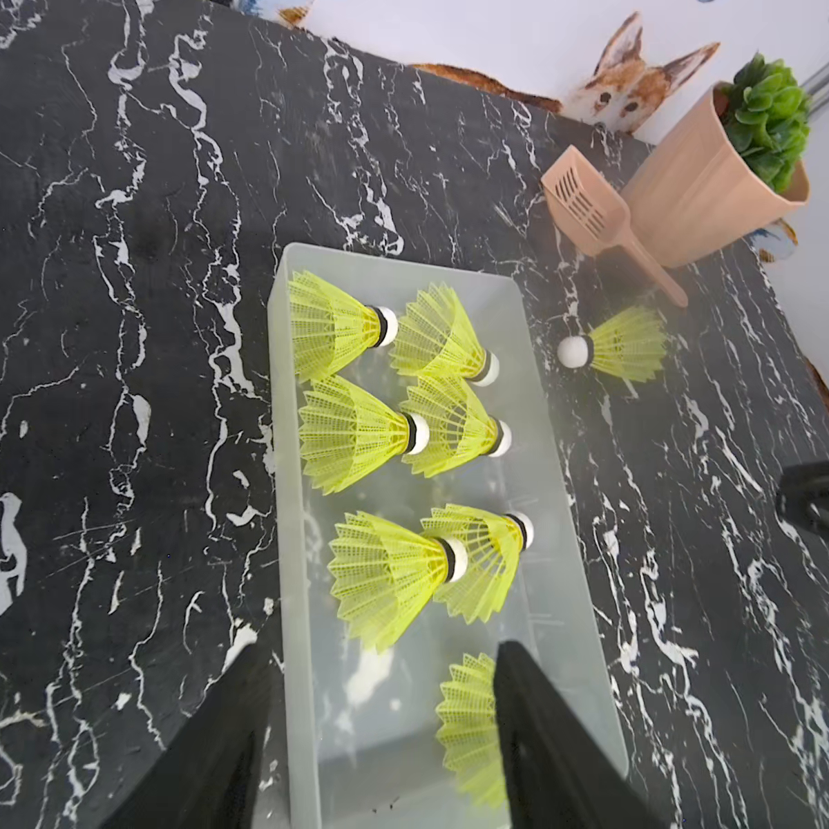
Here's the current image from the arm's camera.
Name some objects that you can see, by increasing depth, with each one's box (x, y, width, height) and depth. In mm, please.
1. yellow shuttlecock: [328, 512, 140, 140]; 237 mm
2. gray plastic tray: [269, 243, 360, 586]; 248 mm
3. yellow shuttlecock: [299, 376, 130, 118]; 249 mm
4. yellow shuttlecock: [436, 654, 71, 153]; 256 mm
5. yellow shuttlecock: [289, 271, 110, 110]; 264 mm
6. yellow shuttlecock: [422, 504, 111, 119]; 276 mm
7. yellow shuttlecock: [401, 376, 110, 101]; 294 mm
8. yellow shuttlecock: [390, 285, 109, 101]; 308 mm
9. yellow shuttlecock: [558, 307, 110, 74]; 385 mm
10. green succulent plant: [720, 53, 90, 141]; 391 mm
11. pink plant pot: [621, 89, 189, 179]; 440 mm
12. pink slotted scoop: [542, 146, 147, 162]; 496 mm

